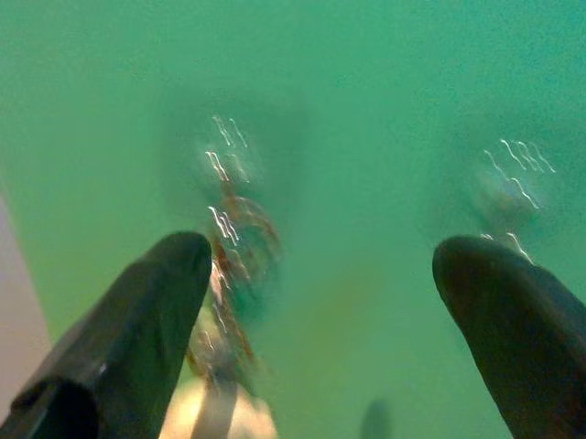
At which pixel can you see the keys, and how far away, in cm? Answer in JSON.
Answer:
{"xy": [230, 265], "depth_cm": 16.7}

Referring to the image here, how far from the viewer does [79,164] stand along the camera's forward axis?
0.148 meters

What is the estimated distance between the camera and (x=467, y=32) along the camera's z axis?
0.115 m

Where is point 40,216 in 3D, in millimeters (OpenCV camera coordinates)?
(-112, -2, 164)

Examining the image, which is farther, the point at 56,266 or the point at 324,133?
the point at 56,266

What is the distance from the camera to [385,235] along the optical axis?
152 millimetres

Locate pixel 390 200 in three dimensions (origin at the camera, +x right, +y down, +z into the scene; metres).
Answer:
(0.037, -0.008, 0.145)

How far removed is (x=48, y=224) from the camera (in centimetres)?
16.6

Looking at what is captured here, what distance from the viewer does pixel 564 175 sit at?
0.133m

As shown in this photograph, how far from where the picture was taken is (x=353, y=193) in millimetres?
145

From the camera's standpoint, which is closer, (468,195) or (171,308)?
(171,308)

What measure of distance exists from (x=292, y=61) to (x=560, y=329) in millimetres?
104

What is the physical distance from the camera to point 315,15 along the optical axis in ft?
0.379

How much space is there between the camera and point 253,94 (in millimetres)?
129

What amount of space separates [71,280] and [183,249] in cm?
12.8

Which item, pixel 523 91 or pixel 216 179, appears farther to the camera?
pixel 216 179

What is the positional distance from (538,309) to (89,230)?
16.7cm

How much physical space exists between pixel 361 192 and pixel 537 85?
0.219 ft
